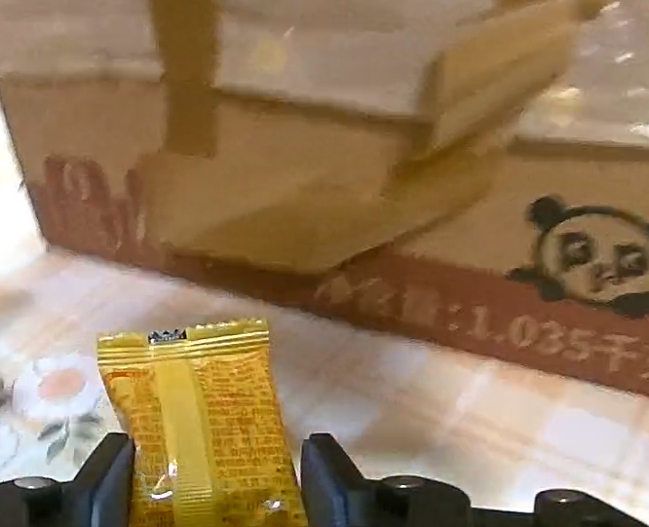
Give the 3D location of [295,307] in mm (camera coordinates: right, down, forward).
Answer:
(-10, 16, 264)

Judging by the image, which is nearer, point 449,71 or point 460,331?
point 449,71

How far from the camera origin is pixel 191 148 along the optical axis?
0.775 ft

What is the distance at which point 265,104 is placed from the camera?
0.697 ft

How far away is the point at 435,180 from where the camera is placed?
0.198 m

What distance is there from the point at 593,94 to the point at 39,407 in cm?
20.1

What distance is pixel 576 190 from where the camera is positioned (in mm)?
190

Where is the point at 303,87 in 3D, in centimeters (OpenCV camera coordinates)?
(-0.5, -5.0, 20.4)

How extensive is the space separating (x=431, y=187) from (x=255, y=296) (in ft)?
0.313

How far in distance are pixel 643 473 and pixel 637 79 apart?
0.362ft

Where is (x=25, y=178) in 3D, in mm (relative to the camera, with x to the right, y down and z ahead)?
(-129, -38, 295)

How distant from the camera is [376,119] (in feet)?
0.651

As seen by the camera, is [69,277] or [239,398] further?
[69,277]

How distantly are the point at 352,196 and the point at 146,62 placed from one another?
0.301 feet

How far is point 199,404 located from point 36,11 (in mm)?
173

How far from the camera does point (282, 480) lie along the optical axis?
0.135 meters

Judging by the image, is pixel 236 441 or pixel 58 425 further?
pixel 58 425

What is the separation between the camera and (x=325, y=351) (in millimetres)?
249

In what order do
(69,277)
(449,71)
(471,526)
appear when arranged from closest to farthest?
1. (471,526)
2. (449,71)
3. (69,277)

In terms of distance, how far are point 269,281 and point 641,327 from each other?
13.0 cm

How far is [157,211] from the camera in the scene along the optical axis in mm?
201

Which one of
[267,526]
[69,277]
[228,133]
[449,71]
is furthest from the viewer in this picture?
[69,277]

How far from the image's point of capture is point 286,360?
0.247m
